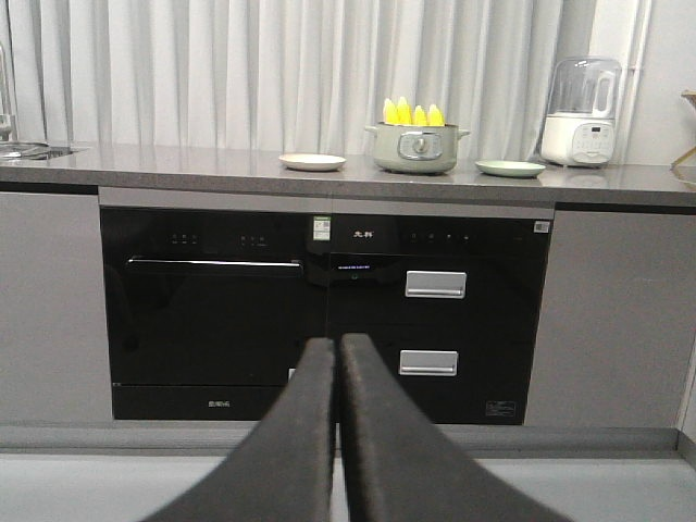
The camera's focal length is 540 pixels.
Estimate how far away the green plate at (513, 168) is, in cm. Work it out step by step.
True size: about 17.7 cm
Edge pixels: (477, 167), (542, 170)
Size in the image = sqrt((542 - 477)^2 + (170 - 167)^2) = 65 px
Distance from the camera = focal length * true size / size in the image = 540 * 17.7 / 65 = 147.0 cm
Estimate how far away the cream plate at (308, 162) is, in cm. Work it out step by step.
True size: about 17.7 cm
Edge pixels: (281, 162), (344, 162)
Size in the image = 344 - 281 = 63 px
Distance from the camera = focal length * true size / size in the image = 540 * 17.7 / 63 = 151.7 cm
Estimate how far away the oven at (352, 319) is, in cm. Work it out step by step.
True size: about 116.9 cm
Edge pixels: (107, 312), (537, 325)
Size in the image = sqrt((537 - 107)^2 + (325 - 312)^2) = 430 px
Distance from the camera = focal length * true size / size in the image = 540 * 116.9 / 430 = 146.8 cm
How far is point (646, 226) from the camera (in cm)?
143.2
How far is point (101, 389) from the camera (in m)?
1.488
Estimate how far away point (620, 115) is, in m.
1.973
